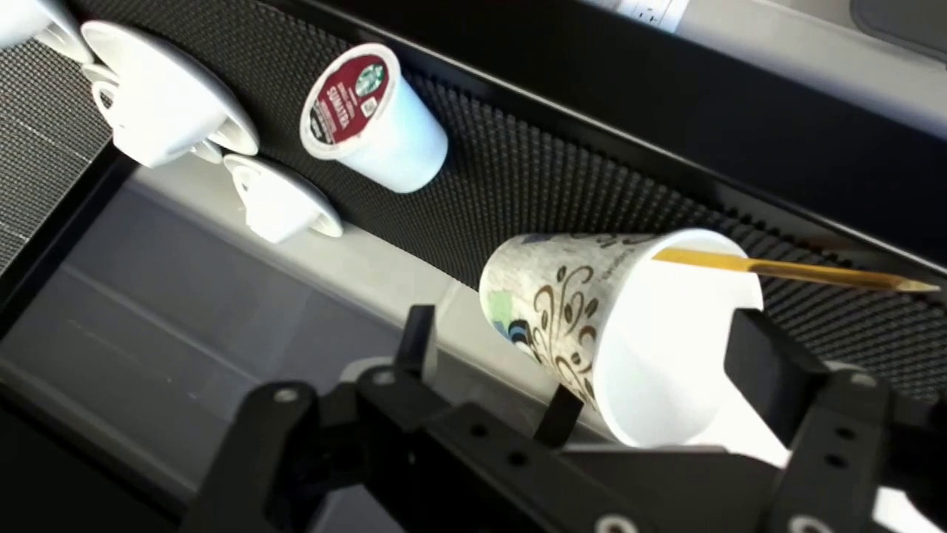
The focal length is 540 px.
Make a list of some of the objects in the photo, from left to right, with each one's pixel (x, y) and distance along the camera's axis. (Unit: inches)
white saucer: [129, 52], 13.0 in
white ceramic cup: [154, 124], 13.7 in
white saucer: [207, 150], 18.8 in
white coffee pod: [280, 204], 18.3 in
white saucer: [329, 223], 19.9 in
white coffee pod: [361, 113], 8.2 in
white ceramic cup: [640, 340], 9.4 in

